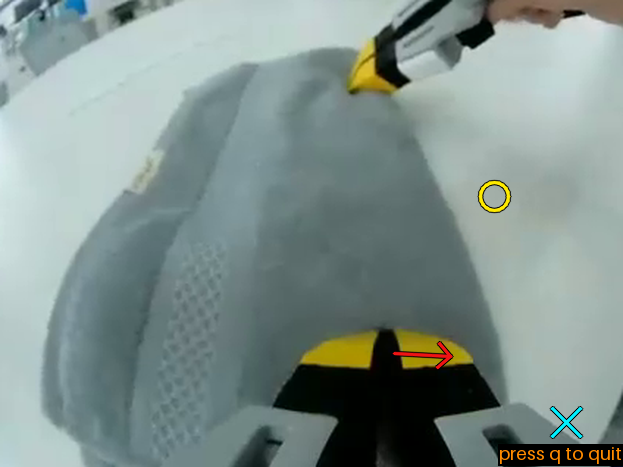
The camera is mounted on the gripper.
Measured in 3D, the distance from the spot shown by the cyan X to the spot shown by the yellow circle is 14 centimetres.
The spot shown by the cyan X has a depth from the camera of 9 centimetres.
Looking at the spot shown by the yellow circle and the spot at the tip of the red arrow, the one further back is the spot shown by the yellow circle.
